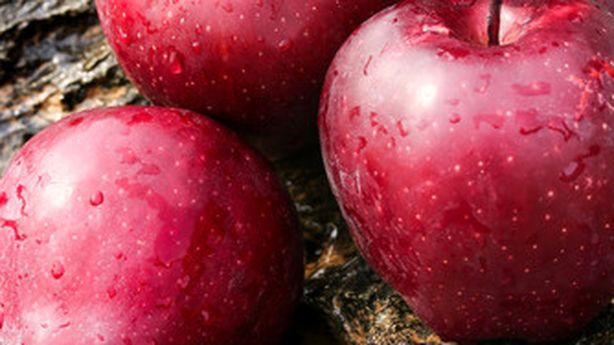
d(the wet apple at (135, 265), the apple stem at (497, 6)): 101mm
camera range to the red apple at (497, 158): 321mm
